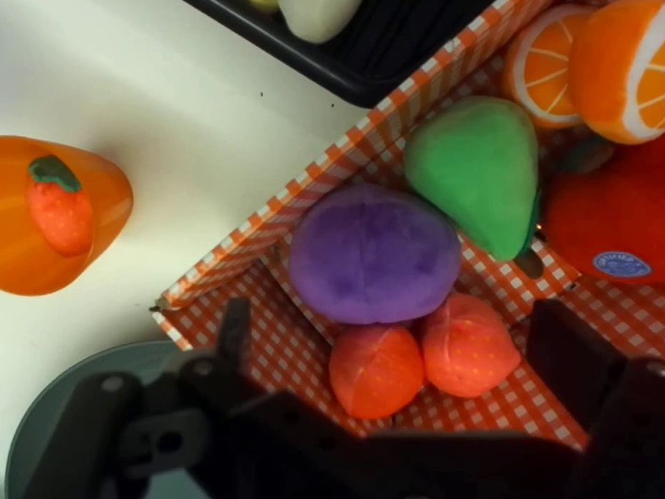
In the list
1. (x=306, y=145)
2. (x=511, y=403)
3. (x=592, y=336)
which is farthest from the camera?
(x=306, y=145)

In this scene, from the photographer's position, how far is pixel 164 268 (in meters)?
0.324

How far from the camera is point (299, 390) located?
26.9cm

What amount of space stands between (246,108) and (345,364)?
0.156m

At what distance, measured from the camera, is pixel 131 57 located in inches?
11.61

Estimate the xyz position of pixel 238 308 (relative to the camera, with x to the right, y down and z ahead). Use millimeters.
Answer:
(-26, 17, 143)

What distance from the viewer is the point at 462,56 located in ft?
0.675

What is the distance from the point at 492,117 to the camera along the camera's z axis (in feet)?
0.780

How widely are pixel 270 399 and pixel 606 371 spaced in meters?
0.081

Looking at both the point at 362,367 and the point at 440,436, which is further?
the point at 362,367

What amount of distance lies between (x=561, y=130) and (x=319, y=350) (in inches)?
7.02

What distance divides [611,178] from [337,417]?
17.2 cm

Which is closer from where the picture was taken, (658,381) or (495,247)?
(658,381)

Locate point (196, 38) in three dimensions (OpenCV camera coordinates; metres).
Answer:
(-0.078, -0.122, 0.292)

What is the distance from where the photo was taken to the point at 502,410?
0.282m

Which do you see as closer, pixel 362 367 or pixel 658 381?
pixel 658 381

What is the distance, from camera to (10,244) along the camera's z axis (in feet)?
0.889

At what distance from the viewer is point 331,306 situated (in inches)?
10.15

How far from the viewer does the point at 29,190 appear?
0.261 m

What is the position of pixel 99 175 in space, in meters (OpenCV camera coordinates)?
(-0.122, -0.039, 0.262)

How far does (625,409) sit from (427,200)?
173 mm

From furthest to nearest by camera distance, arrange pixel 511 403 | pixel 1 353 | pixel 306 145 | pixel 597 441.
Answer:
1. pixel 1 353
2. pixel 306 145
3. pixel 511 403
4. pixel 597 441

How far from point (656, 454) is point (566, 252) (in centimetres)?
18.5
